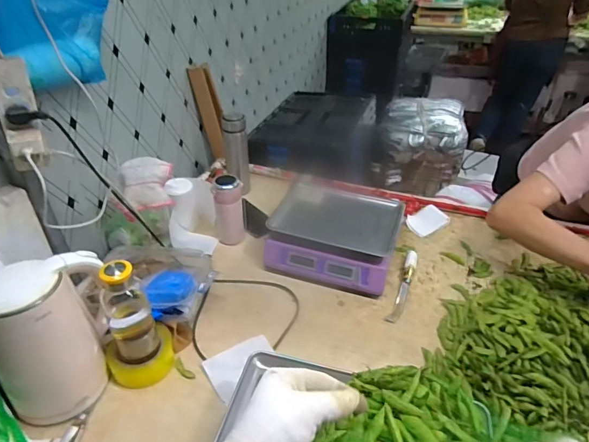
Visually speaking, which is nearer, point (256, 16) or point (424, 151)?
point (256, 16)

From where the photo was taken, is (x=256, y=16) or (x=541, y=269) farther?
(x=256, y=16)

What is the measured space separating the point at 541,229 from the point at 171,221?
0.816 metres

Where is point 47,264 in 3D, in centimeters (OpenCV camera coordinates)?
(-36.7, 6.4, 61.5)

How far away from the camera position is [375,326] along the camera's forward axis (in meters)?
0.834

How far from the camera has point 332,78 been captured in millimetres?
2675

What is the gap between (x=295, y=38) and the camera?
6.711 feet

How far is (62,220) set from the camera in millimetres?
873

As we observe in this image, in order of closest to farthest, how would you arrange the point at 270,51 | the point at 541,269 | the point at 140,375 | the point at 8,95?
the point at 8,95 < the point at 140,375 < the point at 541,269 < the point at 270,51

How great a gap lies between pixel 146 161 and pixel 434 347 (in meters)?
0.688

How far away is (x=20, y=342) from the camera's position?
1.909 feet

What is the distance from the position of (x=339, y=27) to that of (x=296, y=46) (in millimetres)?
579

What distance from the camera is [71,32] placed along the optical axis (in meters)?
0.725

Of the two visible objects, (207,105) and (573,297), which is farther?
(207,105)

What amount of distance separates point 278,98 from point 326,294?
1286 millimetres

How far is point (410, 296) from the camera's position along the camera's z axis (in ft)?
2.973

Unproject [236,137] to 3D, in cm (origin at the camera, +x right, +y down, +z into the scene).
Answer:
(-15.8, -22.5, 113.5)

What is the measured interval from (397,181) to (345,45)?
0.945 metres

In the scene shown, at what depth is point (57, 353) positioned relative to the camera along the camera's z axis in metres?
0.618

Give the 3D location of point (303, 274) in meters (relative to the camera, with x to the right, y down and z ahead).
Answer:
(0.018, 0.116, 0.916)

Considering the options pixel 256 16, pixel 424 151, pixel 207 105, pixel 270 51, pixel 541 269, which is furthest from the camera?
pixel 424 151

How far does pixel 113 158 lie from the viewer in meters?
0.990

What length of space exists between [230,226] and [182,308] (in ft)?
0.864
